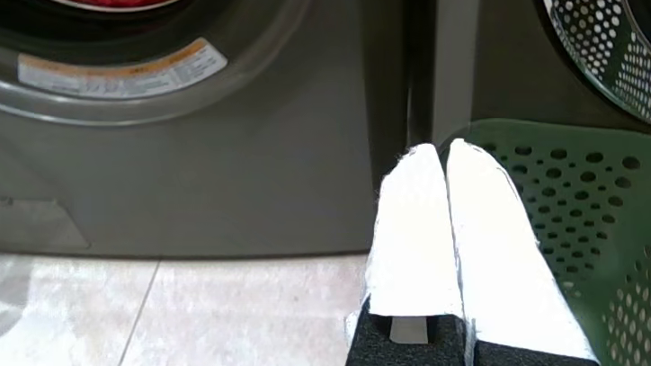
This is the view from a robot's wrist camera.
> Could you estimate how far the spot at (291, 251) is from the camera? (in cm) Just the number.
88
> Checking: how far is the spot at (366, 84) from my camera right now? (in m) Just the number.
0.64
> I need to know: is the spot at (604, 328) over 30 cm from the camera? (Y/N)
Y
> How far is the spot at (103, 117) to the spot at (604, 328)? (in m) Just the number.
0.68
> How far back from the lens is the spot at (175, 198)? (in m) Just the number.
0.81
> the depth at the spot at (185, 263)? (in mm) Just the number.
928
